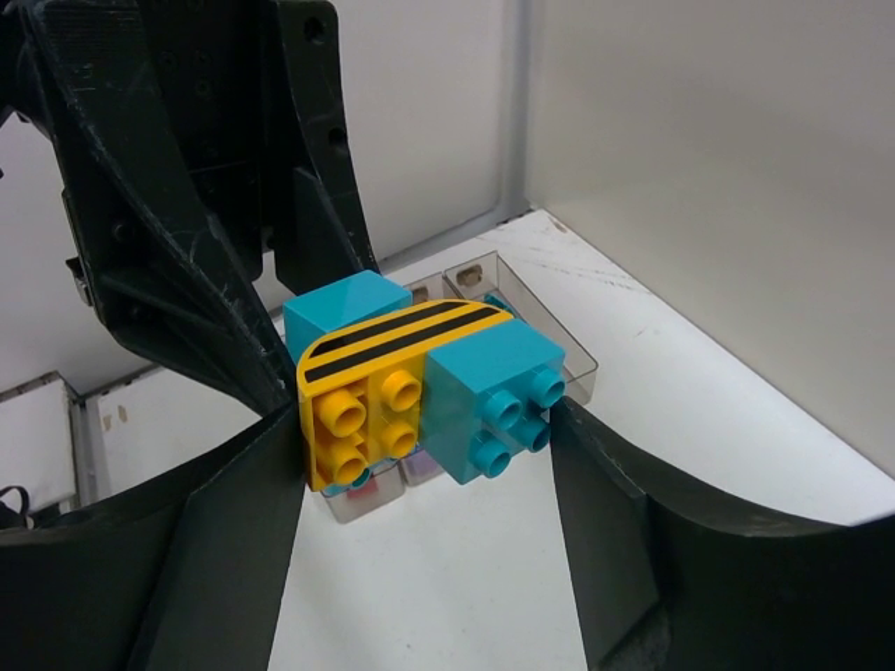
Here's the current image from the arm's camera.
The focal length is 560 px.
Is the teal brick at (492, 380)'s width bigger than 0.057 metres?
No.

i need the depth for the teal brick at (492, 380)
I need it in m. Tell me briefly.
0.129 metres from the camera.

